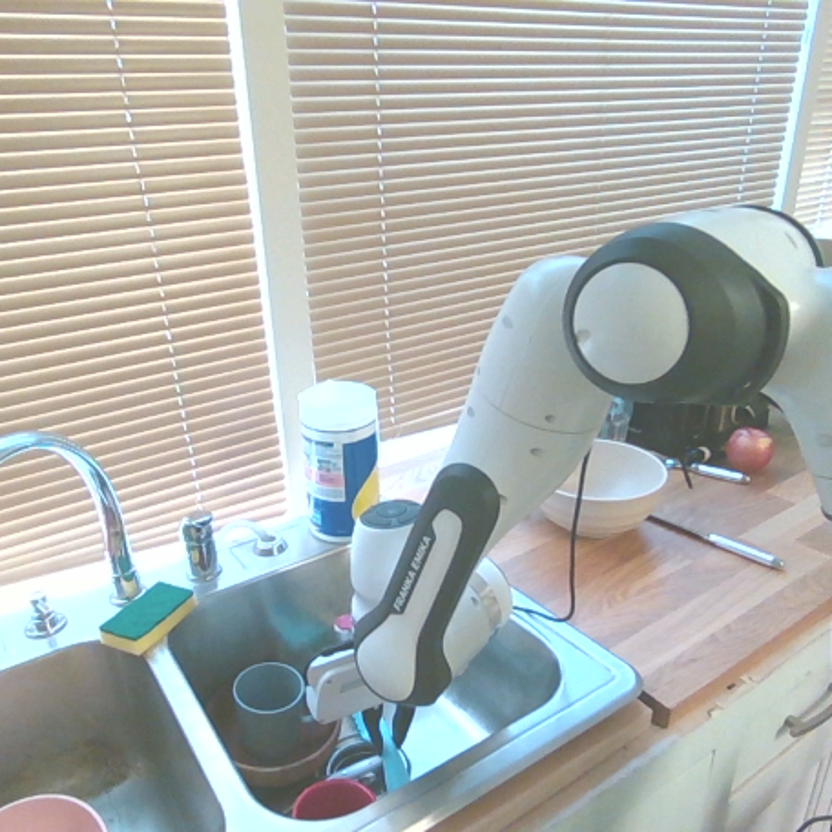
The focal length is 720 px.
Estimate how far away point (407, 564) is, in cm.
61.0
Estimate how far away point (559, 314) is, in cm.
50.8
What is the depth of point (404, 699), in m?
0.643
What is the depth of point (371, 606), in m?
0.762
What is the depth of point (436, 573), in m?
0.594
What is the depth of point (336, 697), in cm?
80.3
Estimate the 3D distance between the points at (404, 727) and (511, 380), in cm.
52.6
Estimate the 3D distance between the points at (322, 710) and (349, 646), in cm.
7.7
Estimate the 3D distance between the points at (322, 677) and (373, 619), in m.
0.176
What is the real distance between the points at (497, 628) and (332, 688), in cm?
20.7
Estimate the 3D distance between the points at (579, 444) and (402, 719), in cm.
47.5
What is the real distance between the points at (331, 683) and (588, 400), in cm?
44.0
